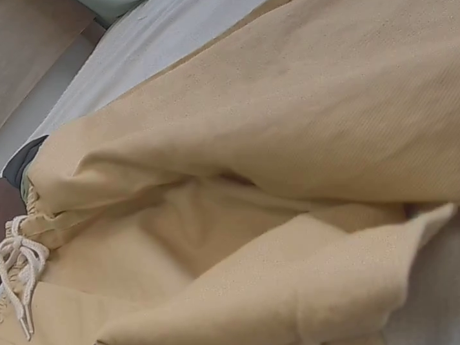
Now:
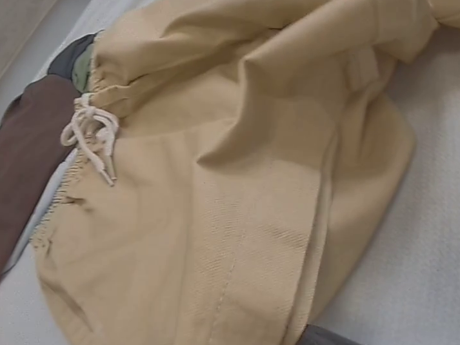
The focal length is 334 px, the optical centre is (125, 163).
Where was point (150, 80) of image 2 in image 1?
[74, 216]
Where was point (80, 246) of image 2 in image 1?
out of view
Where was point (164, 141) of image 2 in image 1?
[79, 301]
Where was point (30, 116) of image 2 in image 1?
out of view
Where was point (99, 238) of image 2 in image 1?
out of view
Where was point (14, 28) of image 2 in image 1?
out of view
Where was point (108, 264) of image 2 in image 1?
out of view
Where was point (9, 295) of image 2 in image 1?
out of view
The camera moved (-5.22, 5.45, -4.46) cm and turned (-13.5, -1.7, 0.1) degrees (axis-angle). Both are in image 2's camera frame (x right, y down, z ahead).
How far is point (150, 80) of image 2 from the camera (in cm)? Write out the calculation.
In image 1: (74, 216)
Lens distortion: small
With the camera's turn undone = (74, 216) rotated by (13.5, 1.7, -0.1) degrees = (85, 137)
Disparity in x = 85 - 150 = -65 px
Pixels from centre = 85 - 125 = -40 px
Depth = (focal length × move right - pixels from centre × move ahead) / disparity = (334 × (-5.22) - (-40) × (-4.46)) / (-65) = (-1743.48 - 178.4) / (-65) = -1921.88 / (-65) = 29.6 cm
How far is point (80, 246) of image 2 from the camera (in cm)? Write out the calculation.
In image 1: out of view, so can't triangulate
Depth by eye ≈ 26.8 cm
